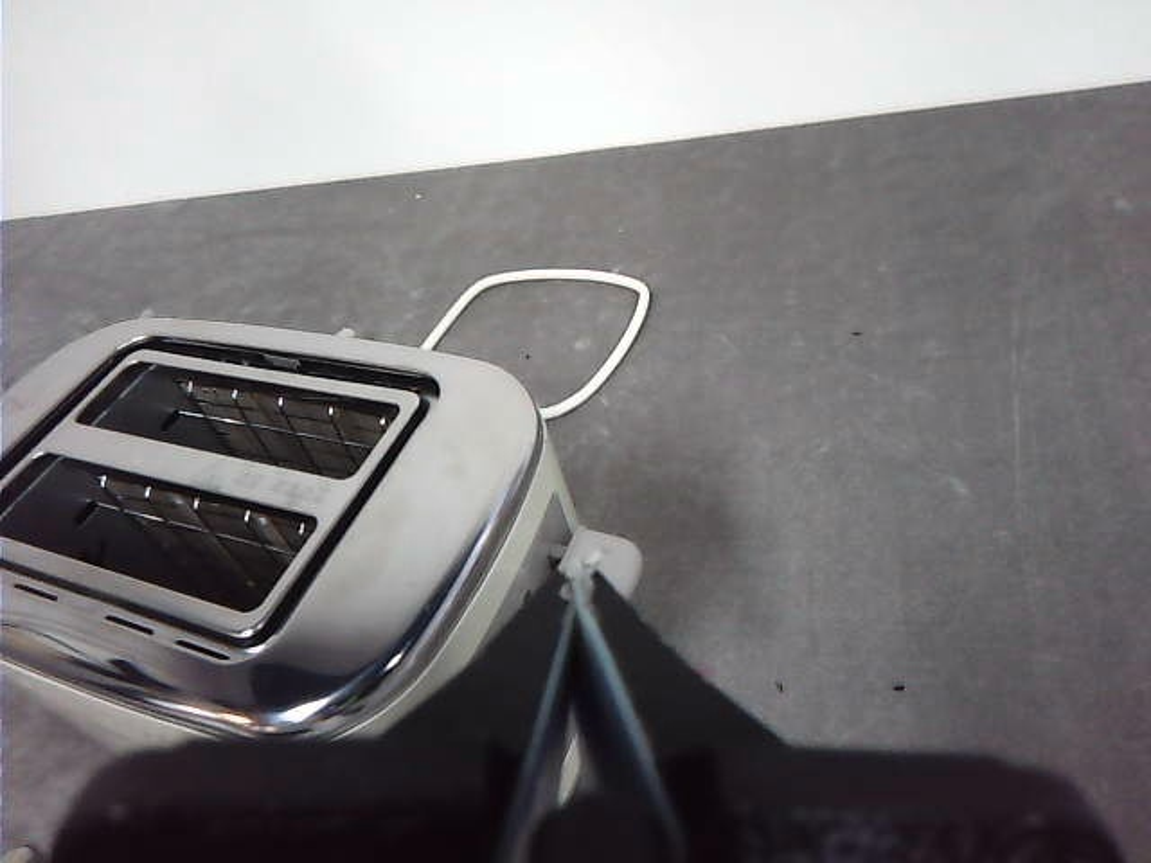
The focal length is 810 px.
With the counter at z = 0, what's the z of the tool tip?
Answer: 260 mm
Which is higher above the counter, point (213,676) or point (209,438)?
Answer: Point (213,676)
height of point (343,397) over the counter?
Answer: 180 mm
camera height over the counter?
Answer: 373 mm
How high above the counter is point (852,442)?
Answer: 0 mm
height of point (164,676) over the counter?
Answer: 179 mm
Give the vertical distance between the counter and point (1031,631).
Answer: 0 mm
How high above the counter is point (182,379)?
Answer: 171 mm
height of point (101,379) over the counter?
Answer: 179 mm
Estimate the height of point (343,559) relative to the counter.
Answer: 183 mm
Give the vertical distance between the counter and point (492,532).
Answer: 176 mm
